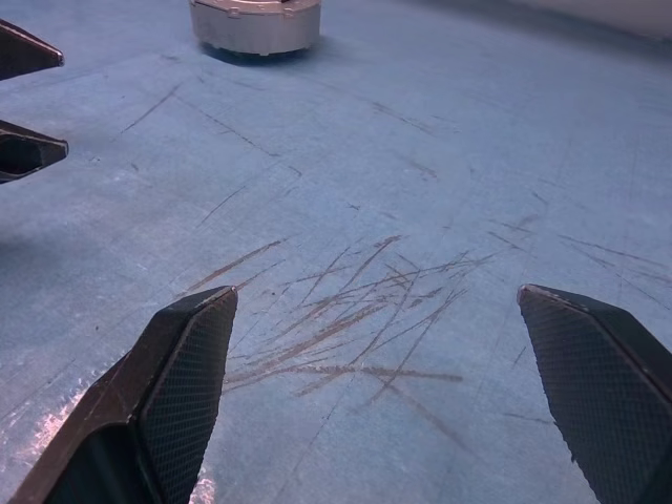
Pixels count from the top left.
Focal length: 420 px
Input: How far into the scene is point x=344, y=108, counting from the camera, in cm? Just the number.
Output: 26.3
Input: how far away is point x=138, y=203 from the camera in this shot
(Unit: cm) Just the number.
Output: 18.2
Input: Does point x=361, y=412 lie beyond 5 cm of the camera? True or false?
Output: True.
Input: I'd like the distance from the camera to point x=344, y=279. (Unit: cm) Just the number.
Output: 16.1
